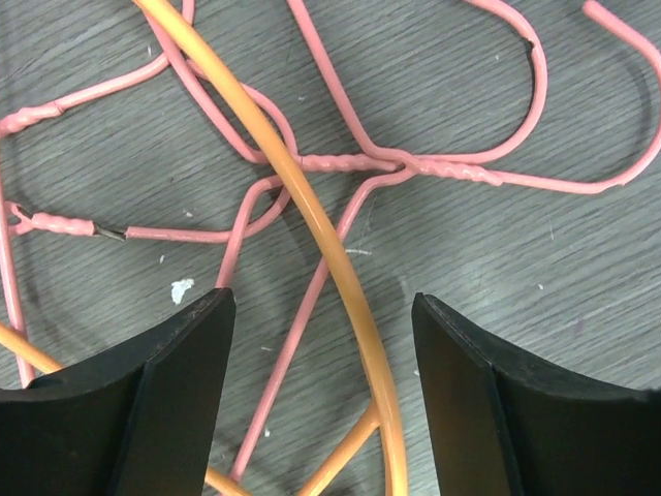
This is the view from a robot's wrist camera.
Not the pixel distance, the real one: how far is the spot at [391, 58] from the spot at [592, 363]? Answer: ~5.4 inches
Estimate the distance from the camera to the spot at [592, 363]. Answer: ~6.8 inches
Depth of the spot at [391, 58] from the viewer? Answer: ~6.1 inches
What's the depth of the spot at [18, 126] in this frame? Answer: ~5.9 inches
